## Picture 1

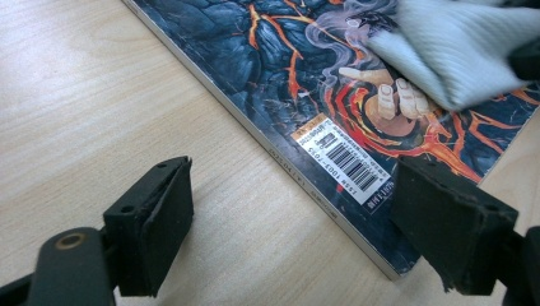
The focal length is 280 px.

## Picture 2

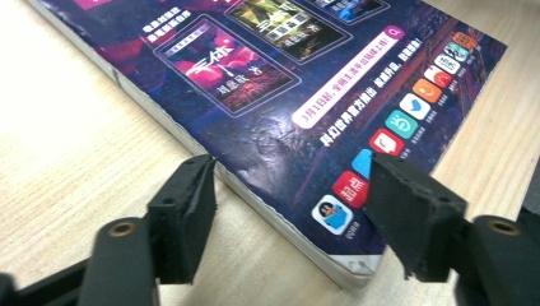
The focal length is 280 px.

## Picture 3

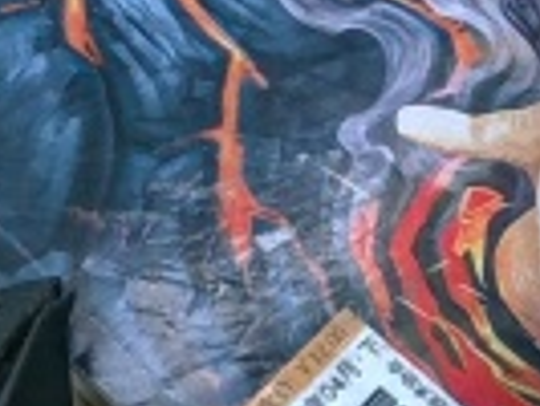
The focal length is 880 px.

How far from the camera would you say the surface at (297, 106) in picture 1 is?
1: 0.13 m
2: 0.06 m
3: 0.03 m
1
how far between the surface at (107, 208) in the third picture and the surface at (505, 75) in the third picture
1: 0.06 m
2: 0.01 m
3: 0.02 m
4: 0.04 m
1
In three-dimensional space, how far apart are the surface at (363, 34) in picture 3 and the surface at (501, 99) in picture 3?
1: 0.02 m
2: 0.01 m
1
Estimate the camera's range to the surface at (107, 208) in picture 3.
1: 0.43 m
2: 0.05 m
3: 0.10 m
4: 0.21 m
3
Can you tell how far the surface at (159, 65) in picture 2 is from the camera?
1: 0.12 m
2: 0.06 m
1
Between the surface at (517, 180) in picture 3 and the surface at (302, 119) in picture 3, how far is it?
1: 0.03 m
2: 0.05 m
1
